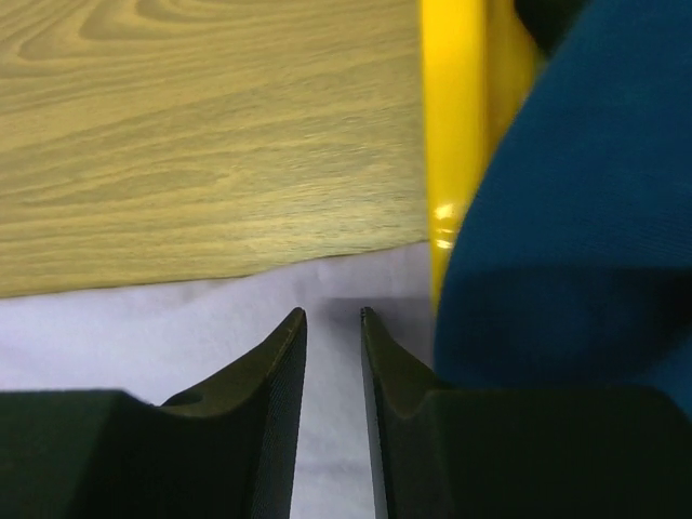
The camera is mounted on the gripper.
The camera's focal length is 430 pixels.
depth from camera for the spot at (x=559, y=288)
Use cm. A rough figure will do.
The depth is 8 centimeters.
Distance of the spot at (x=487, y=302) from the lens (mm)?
It's 81 millimeters away.
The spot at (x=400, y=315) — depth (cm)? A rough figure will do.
Roughly 16 centimeters.
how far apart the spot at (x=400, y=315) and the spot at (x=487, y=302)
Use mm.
Around 76 millimeters.
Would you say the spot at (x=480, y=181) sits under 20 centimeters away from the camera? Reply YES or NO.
YES
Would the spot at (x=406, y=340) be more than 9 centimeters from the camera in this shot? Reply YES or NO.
YES
